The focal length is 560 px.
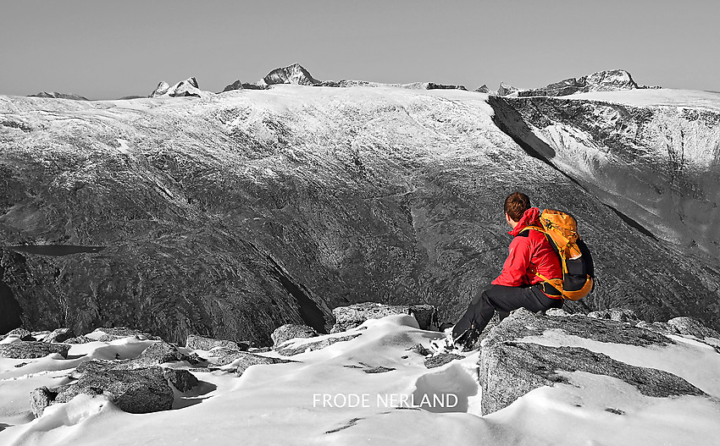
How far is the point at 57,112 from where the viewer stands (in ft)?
225

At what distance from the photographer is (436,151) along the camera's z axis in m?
75.4

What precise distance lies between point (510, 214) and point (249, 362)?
21.0 ft

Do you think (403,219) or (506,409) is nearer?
(506,409)

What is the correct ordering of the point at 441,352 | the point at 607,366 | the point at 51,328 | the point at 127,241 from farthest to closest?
the point at 127,241 > the point at 51,328 > the point at 441,352 > the point at 607,366

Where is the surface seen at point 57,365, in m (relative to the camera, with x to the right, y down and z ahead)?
(-6.83, 3.21, 12.63)

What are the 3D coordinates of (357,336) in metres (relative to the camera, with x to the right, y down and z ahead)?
(-0.06, 3.02, 14.89)

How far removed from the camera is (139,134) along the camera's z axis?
67812mm

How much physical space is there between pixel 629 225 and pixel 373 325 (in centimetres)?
6142

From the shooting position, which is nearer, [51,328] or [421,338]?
[421,338]

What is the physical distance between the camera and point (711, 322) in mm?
53188

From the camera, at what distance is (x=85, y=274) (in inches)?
1710

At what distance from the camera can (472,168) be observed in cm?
7125

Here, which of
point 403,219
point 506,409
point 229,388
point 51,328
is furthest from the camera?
point 403,219

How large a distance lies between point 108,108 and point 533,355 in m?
78.1

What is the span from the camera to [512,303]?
11.5 meters

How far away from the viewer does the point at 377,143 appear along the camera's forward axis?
251ft

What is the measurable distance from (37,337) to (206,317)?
83.0 feet

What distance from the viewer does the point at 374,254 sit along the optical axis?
5966cm

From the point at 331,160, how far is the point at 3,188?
118 feet

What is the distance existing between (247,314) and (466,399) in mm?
36705

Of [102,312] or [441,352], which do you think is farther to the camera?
[102,312]

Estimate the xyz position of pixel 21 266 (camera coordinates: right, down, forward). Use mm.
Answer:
(-25462, 3251, 42125)
